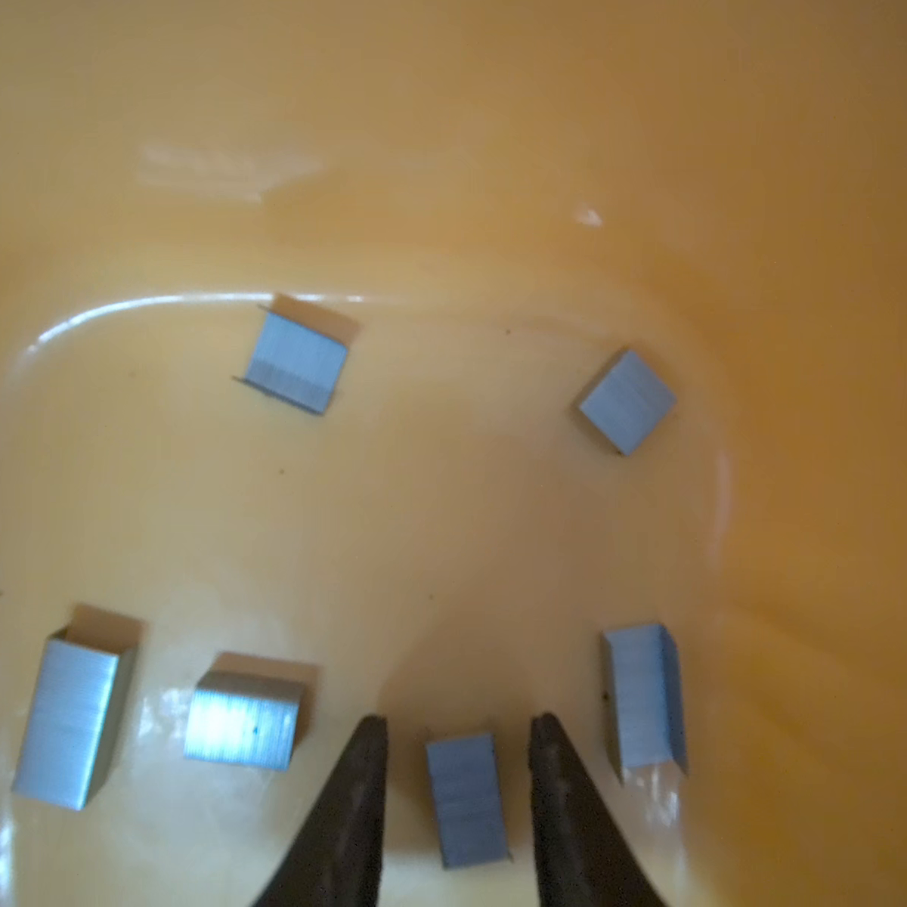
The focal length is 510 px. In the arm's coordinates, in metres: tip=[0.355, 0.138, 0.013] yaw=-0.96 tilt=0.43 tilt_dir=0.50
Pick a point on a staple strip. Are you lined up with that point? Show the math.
Staple strip: at (470, 803)
Spot straight below the gripper: (451, 744)
Gap right in the picture ≈ 0.004 m
Gap up in the picture ≈ -0.010 m
Picture right, in the arm's axes = (cos(yaw), sin(yaw)) = (cos(-0.96), sin(-0.96)) = (0.574, -0.819)
Picture up, in the arm's axes = (-sin(yaw), cos(yaw)) = (0.819, 0.574)
Move = gap right × picture right + gap up × picture up = 0.004 × (0.574, -0.819) + (-0.010) × (0.819, 0.574) = (-0.006, -0.009) m
Target = tip + move = (0.355, 0.138) + (-0.006, -0.009) = (0.349, 0.129) m
Length of the move = √((-0.006)² + (-0.009)²) = 0.011 m
Lined up (within 0.02 m)? 0.011 < 0.02, so yes
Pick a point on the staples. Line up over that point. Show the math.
Staples: at (296, 360)
Spot straight below the gripper: (451, 744)
Gap right in the picture ≈ -0.027 m
Gap up in the picture ≈ 0.066 m
Picture right, in the arm's axes = (cos(yaw), sin(yaw)) = (cos(-0.96), sin(-0.96)) = (0.574, -0.819)
Picture up, in the arm's axes = (-sin(yaw), cos(yaw)) = (0.819, 0.574)
Move = gap right × picture right + gap up × picture up = -0.027 × (0.574, -0.819) + 0.066 × (0.819, 0.574) = (0.039, 0.060) m
Target = tip + move = (0.355, 0.138) + (0.039, 0.060) = (0.394, 0.198) m
Length of the move = √(0.039² + 0.060²) = 0.072 m
Lined up before moving (within 0.02 m)? 0.072 ≥ 0.02, so no
